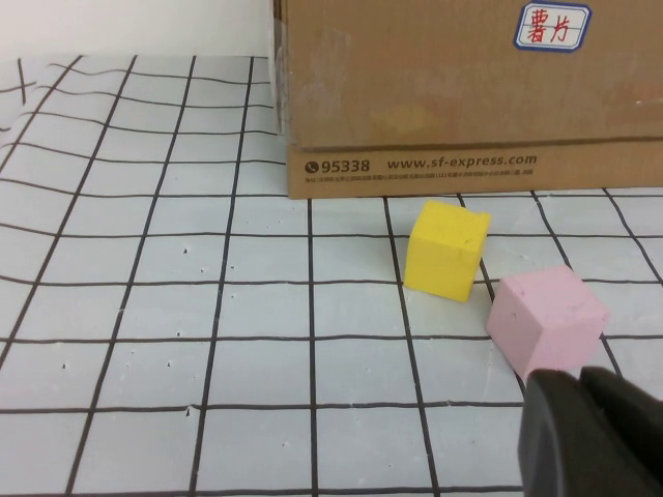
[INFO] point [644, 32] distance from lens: 329 mm
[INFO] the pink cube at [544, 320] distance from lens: 269 mm
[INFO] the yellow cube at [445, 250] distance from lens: 306 mm
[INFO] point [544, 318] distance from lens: 269 mm
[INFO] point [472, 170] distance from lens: 383 mm
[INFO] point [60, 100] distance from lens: 466 mm
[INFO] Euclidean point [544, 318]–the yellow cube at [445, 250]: 58 mm
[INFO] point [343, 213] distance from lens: 379 mm
